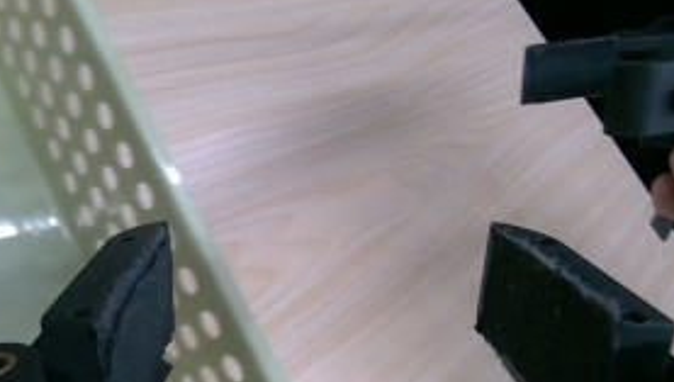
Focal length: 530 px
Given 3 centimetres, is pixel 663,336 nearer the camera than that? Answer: No
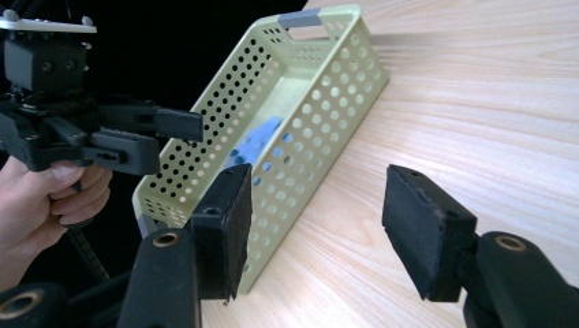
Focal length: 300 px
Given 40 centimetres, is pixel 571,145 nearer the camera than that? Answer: Yes
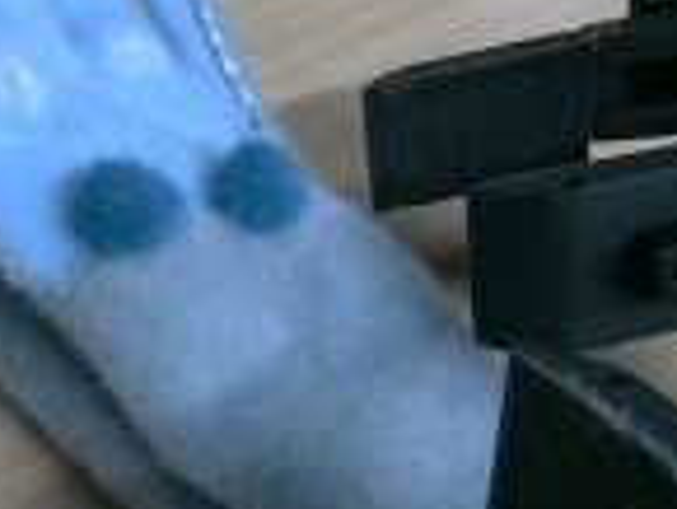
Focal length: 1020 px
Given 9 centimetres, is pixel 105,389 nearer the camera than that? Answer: No
